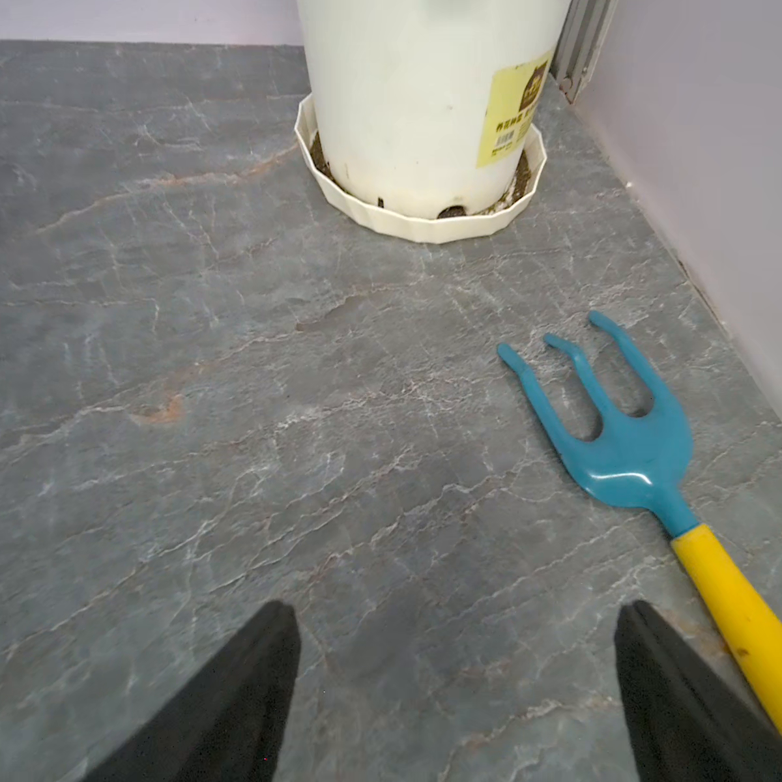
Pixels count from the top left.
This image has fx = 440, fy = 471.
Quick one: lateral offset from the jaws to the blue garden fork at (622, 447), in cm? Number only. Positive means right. +8
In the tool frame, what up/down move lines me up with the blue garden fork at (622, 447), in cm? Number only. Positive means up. -3
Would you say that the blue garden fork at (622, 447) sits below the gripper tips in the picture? no
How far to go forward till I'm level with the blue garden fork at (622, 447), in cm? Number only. 11
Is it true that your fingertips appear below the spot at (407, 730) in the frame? no
